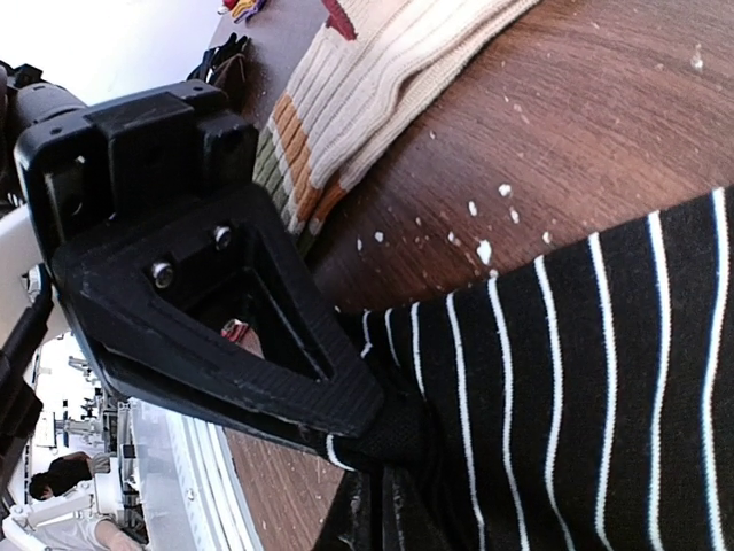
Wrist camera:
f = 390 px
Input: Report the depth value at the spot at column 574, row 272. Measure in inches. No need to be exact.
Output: around 3 inches
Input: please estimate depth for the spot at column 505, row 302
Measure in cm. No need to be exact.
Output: around 8 centimeters
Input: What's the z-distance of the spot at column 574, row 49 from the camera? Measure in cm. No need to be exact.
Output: around 7 centimeters
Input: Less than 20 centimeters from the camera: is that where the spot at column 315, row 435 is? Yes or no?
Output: yes
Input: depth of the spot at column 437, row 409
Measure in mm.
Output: around 90 millimeters
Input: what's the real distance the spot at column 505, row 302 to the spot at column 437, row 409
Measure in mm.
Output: around 31 millimeters
